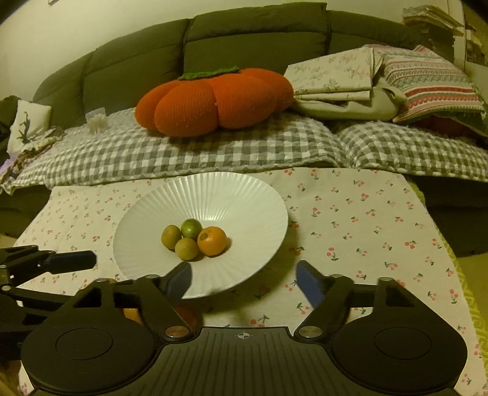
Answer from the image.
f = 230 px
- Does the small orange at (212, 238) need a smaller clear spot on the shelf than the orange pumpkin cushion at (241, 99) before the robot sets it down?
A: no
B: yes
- B: yes
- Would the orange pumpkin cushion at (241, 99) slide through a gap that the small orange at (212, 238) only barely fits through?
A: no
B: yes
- A: no
